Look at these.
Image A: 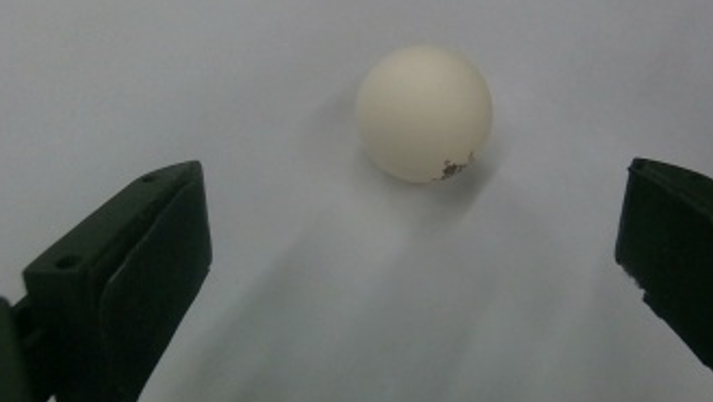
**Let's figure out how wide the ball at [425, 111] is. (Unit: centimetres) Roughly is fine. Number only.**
4

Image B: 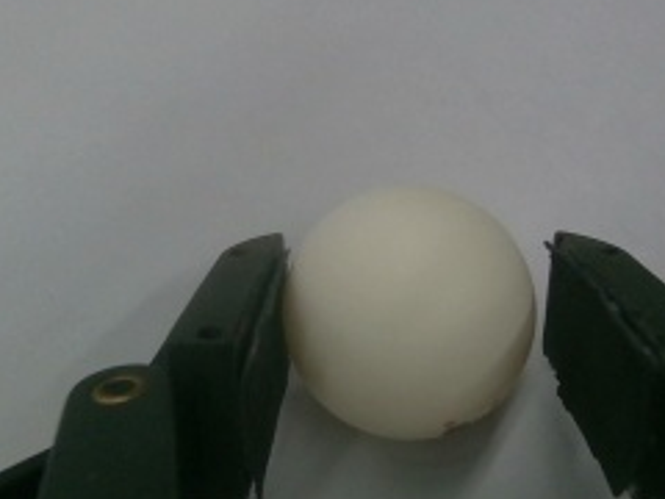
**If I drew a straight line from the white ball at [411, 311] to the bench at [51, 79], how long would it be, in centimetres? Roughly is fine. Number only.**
12

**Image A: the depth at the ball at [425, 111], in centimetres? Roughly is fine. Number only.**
12

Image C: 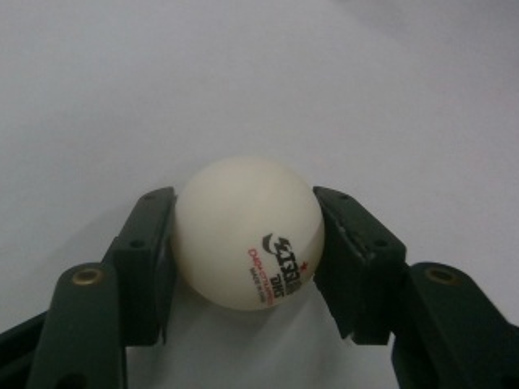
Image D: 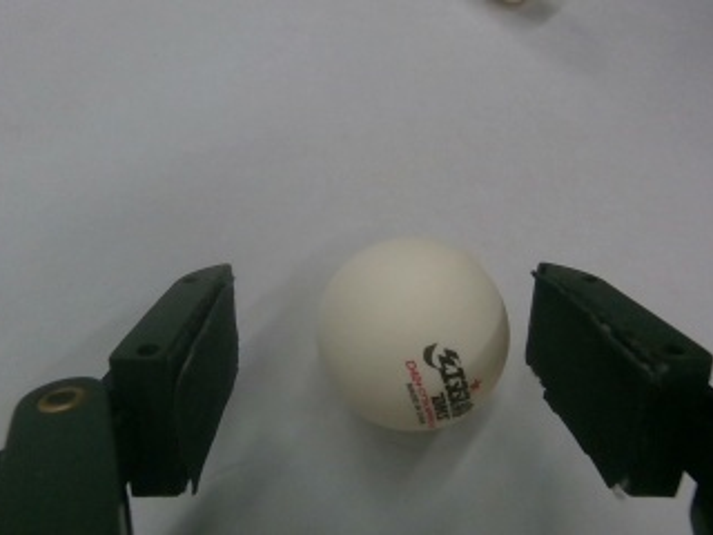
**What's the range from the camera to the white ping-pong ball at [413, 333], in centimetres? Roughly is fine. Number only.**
7

